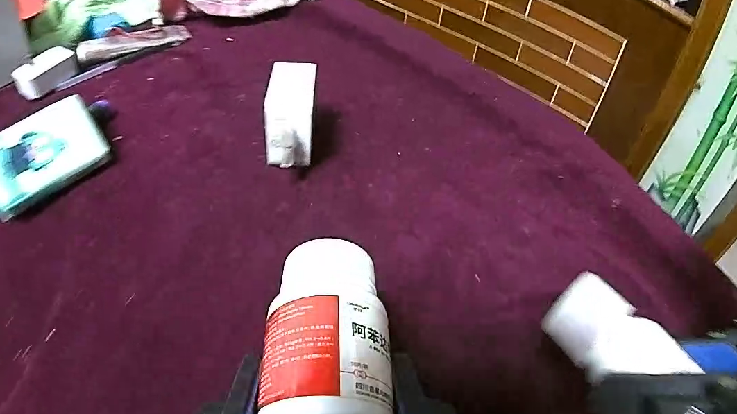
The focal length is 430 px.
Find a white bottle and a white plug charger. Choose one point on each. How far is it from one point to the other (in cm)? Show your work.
White bottle: pixel (618, 347), depth ~ 11.7 cm
White plug charger: pixel (290, 123), depth ~ 20.5 cm
Gap across the image ~ 15.3 cm
Depth gap = 20.5 - 11.7 = 8.8 cm
Straight-line distance = sqrt(gap across the image**2 + depth gap**2) = sqrt(15.3**2 + 8.8**2) = 17.7 cm
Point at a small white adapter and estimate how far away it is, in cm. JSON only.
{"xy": [46, 73], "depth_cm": 26.9}
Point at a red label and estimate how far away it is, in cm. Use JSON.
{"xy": [327, 354], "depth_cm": 10.0}
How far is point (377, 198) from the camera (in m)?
0.22
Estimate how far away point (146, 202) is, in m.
0.21
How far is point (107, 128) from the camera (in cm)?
25.5
